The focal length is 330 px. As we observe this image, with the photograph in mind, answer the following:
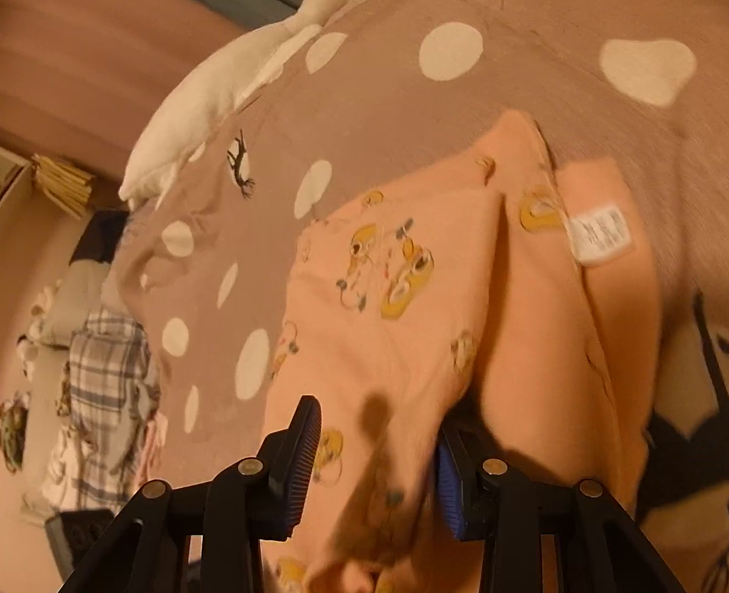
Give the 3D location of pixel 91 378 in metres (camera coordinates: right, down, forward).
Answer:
(-0.833, 0.225, 0.732)

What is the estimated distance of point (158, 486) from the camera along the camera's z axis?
6.3 cm

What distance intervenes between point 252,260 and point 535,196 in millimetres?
347

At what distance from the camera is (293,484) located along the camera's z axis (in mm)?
72

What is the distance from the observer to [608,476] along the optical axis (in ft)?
0.203

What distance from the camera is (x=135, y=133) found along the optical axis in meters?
1.042

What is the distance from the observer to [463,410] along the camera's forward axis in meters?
0.098

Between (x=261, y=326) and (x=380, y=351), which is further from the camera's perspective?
(x=261, y=326)

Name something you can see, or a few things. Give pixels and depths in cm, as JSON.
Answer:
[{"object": "white plush goose", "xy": [243, 75], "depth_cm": 49.1}, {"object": "white care label", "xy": [600, 234], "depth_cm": 8.6}, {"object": "garment", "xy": [415, 328], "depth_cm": 12.1}]

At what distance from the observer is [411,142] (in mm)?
233

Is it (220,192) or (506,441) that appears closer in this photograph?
(506,441)

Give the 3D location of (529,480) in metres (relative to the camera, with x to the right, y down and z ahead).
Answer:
(0.040, 0.043, 0.064)

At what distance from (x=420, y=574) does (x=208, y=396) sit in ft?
1.143

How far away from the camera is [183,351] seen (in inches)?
20.41

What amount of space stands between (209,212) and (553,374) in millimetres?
537

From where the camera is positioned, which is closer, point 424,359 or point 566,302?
point 566,302

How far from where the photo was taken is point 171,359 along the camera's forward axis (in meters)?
0.527

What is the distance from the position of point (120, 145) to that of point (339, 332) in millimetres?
1570
